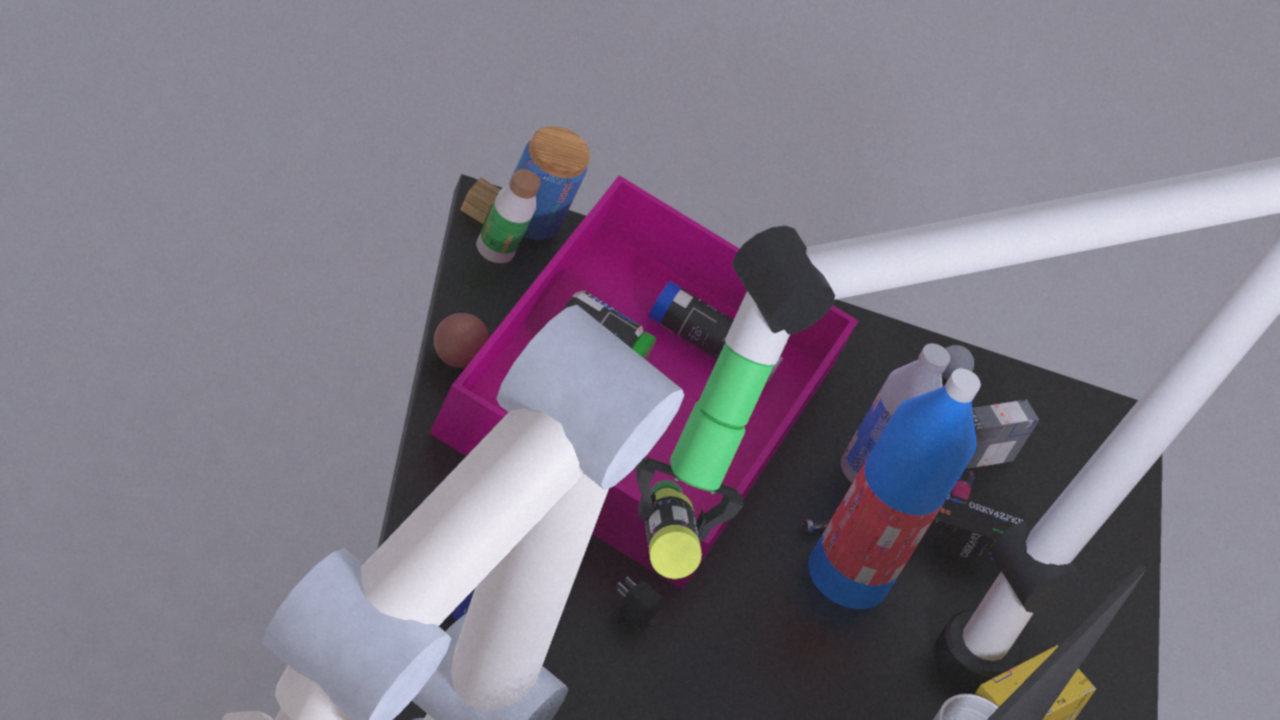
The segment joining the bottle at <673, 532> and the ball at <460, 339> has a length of 0.6 meters.
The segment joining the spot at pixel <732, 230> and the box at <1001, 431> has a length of 1.5 meters.
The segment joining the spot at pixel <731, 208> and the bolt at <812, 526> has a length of 1.6 meters.
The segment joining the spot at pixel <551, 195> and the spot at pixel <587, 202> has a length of 1.4 meters.
